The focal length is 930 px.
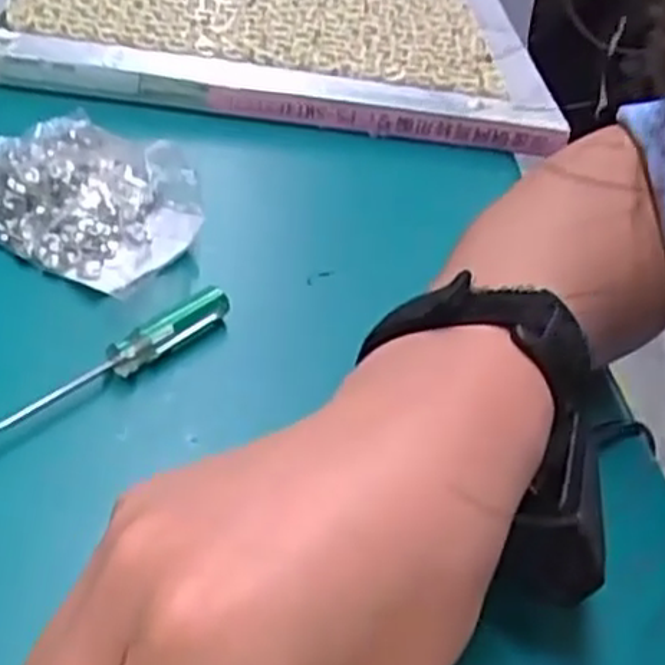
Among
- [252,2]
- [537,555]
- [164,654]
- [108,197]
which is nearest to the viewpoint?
[164,654]

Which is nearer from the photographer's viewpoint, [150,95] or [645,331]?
[645,331]

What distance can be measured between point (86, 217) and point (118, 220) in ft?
0.047

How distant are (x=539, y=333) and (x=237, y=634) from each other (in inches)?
5.06

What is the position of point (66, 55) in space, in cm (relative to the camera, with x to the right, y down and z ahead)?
(-14.5, -15.1, 49.7)

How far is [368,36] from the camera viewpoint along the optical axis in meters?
0.582

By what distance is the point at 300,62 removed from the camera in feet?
1.773

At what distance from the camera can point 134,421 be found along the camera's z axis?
0.338 m

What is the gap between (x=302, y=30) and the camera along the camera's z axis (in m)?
0.575

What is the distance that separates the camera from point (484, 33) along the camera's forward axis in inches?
24.43

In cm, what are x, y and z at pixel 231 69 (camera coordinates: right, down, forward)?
(-5.8, -15.2, 52.9)

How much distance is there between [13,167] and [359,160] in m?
0.201

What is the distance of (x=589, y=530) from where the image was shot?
0.902 ft

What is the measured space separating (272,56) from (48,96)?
131 millimetres

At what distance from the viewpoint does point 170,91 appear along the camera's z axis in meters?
0.504

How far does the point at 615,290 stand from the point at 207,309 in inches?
6.43

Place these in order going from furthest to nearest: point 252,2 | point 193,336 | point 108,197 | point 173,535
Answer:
1. point 252,2
2. point 108,197
3. point 193,336
4. point 173,535

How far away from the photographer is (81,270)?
1.283 feet

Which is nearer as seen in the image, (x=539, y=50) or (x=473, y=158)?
(x=473, y=158)

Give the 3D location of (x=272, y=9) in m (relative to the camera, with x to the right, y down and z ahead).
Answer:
(-0.039, -0.211, 0.594)

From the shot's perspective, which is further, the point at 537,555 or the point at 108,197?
the point at 108,197

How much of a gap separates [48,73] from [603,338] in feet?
1.058

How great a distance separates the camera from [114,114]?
514mm
